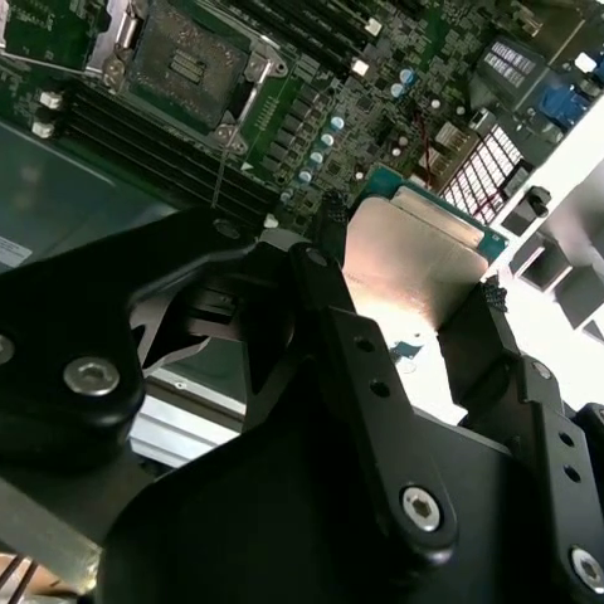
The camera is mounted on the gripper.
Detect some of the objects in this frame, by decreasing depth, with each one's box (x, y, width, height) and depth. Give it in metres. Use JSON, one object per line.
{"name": "black RAM slot", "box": [74, 88, 202, 117], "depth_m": 0.312}
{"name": "metal CPU socket", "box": [127, 3, 122, 129], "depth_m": 0.297}
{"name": "black RAM slot", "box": [229, 0, 122, 77], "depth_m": 0.281}

